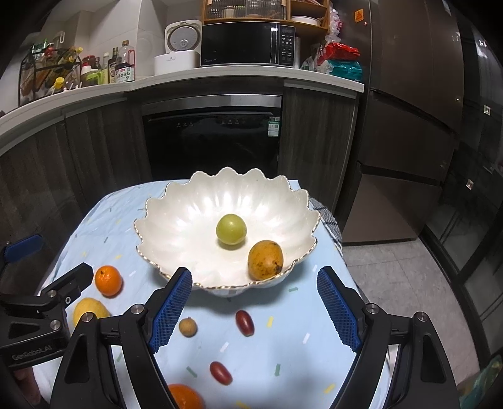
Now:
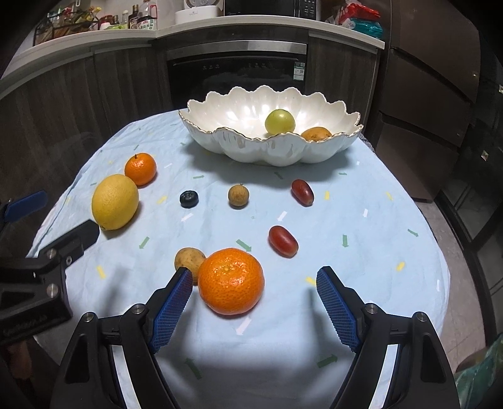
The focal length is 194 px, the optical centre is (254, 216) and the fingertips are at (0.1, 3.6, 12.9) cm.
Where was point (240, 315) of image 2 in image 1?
out of view
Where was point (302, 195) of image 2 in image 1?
[243, 327]
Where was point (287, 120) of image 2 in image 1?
[237, 228]
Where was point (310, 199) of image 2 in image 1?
[250, 331]
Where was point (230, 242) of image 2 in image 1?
[182, 368]
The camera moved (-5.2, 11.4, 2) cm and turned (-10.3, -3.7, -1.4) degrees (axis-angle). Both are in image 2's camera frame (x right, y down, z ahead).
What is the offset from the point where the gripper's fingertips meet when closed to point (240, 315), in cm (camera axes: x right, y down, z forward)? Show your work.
In image 1: out of view, so can't triangulate
Depth by eye ≈ 12.3 cm
Right of the camera ≈ -0.9 cm
Down from the camera ≈ 6.9 cm
Offset = (right, down, depth) − fingertips = (-0.9, 6.9, 12.3) − (0.1, 3.6, 12.9) = (-1.0, 3.3, -0.6) cm
Would the fingertips close on that exact spot? no
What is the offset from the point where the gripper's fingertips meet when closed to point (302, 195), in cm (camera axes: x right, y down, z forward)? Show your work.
In image 1: (243, 327)
Lens distortion: too large to triangulate
Depth by eye ≈ 19.8 cm
Right of the camera = (x − centre x) × depth ÷ focal length = (302 − 254) × 19.8 ÷ 194 = 4.9 cm
Down from the camera = (y − centre y) × depth ÷ focal length = (195 − 216) × 19.8 ÷ 194 = -2.1 cm
Offset = (right, down, depth) − fingertips = (4.9, -2.1, 19.8) − (0.1, 3.6, 12.9) = (4.8, -5.7, 6.9) cm
Would the fingertips close on that exact spot? no
